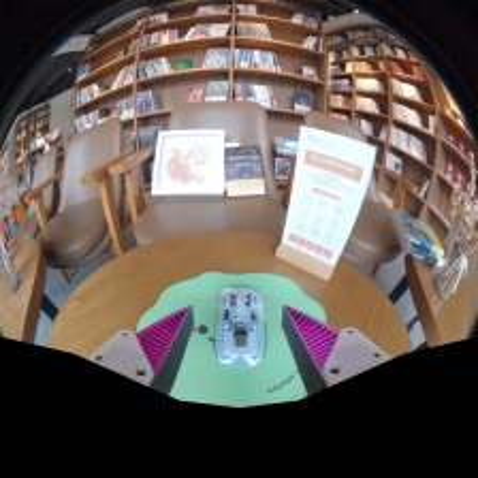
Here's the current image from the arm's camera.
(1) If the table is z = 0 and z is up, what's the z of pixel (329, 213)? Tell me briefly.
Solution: It's 106mm up.
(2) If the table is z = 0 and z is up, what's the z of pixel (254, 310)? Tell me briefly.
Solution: It's 21mm up.
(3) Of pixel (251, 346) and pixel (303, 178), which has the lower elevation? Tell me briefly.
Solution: Pixel (251, 346) is lower.
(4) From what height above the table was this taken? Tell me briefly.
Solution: It's 226mm up.
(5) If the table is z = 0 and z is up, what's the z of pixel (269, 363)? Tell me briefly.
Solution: It's 0mm up.
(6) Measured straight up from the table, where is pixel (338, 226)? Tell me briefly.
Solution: It's 93mm up.
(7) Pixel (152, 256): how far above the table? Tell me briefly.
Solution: Its height is 0mm.
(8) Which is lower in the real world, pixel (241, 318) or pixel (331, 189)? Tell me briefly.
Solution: It's pixel (241, 318).
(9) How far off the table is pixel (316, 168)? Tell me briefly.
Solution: Its height is 162mm.
